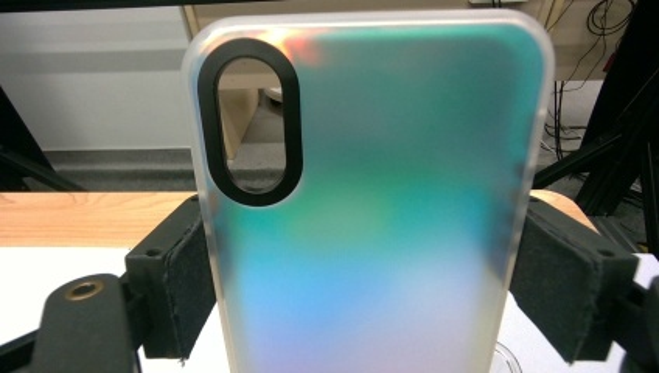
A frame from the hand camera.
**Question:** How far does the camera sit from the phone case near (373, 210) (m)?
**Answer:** Estimated at 0.069 m.

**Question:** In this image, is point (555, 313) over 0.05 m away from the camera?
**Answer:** Yes

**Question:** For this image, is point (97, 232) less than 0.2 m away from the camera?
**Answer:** No

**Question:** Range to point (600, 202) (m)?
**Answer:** Its depth is about 1.119 m.

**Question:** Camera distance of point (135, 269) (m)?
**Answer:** Maybe 0.061 m.

